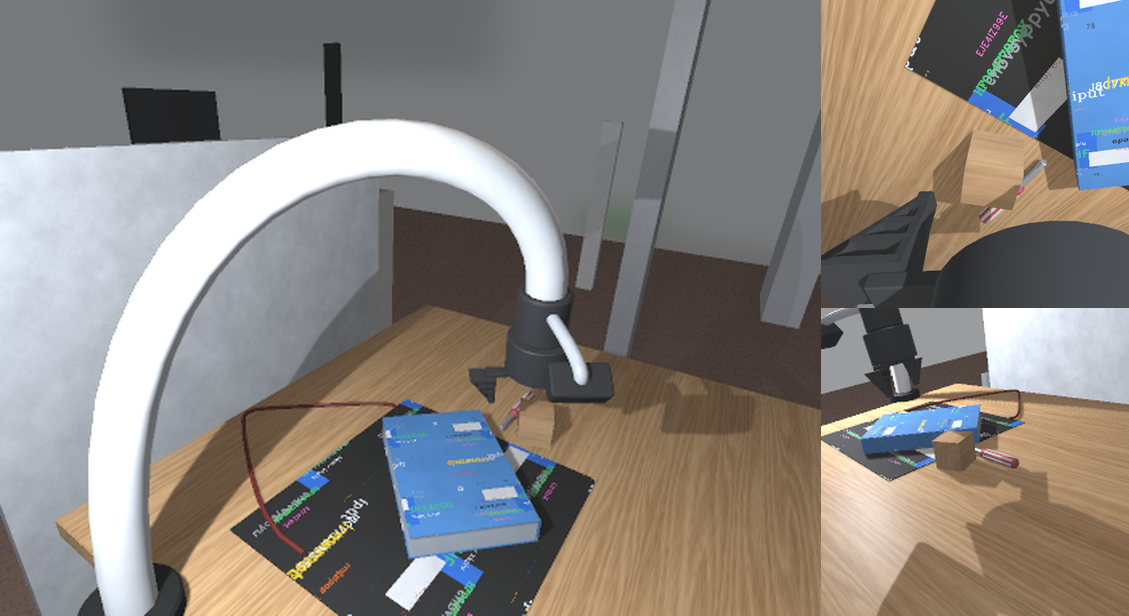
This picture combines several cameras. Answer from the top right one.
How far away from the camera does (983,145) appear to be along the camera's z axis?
25.7 centimetres

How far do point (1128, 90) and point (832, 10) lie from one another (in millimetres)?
215

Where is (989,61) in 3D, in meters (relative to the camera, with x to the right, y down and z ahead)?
(0.011, -0.071, 0.220)

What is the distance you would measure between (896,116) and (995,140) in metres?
0.093

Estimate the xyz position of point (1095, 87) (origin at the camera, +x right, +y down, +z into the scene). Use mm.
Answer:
(83, -46, 187)

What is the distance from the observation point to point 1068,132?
0.256 metres

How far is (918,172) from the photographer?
1.063 feet

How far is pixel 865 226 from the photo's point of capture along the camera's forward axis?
0.416 m

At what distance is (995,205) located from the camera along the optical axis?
0.268 meters

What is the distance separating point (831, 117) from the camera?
11.23 inches

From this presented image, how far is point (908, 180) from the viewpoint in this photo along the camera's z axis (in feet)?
1.102

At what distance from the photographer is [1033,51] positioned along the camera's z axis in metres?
0.208

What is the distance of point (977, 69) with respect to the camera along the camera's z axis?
225mm

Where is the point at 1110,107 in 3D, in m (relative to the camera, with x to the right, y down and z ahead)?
(0.098, -0.034, 0.195)
